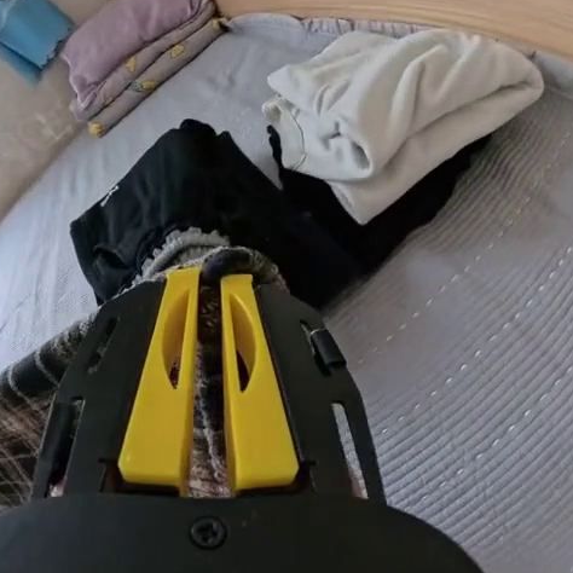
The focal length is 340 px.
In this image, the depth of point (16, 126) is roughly 1220 mm.
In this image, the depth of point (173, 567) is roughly 40 mm.
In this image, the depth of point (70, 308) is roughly 612 mm.
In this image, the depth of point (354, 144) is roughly 294 mm.
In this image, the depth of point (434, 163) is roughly 309 mm.
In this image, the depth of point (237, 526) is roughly 47 mm.
